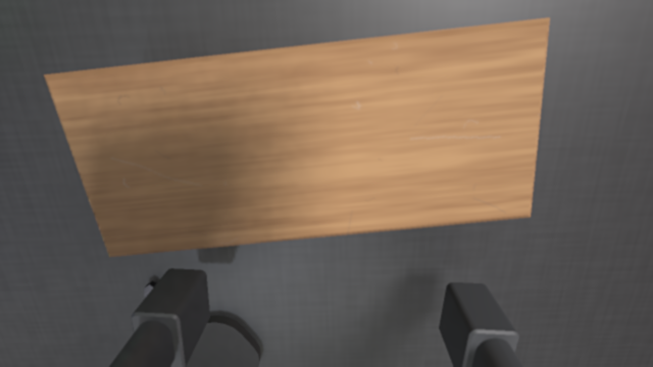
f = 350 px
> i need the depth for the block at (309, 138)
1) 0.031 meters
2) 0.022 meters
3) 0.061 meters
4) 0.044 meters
3) 0.061 meters
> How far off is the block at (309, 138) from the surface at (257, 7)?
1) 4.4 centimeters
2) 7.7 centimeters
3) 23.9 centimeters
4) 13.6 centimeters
1) 4.4 centimeters
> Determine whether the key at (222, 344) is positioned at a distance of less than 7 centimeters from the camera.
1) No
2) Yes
1) No
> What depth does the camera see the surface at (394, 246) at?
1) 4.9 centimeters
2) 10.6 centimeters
2) 10.6 centimeters
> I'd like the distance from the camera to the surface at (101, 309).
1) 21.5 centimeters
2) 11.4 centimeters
2) 11.4 centimeters
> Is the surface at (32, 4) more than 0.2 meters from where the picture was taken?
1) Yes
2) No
2) No
